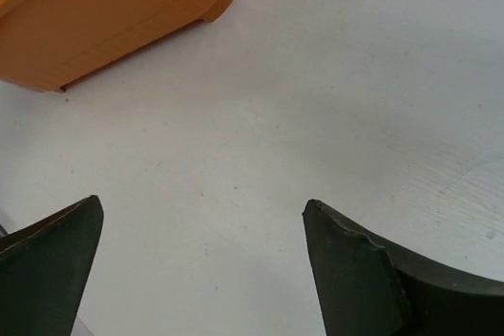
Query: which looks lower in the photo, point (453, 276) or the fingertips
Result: point (453, 276)
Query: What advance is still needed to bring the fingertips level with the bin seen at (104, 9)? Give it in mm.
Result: 257
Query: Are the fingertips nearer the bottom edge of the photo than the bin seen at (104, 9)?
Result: yes
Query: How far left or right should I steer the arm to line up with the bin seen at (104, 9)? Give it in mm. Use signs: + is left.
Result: 103
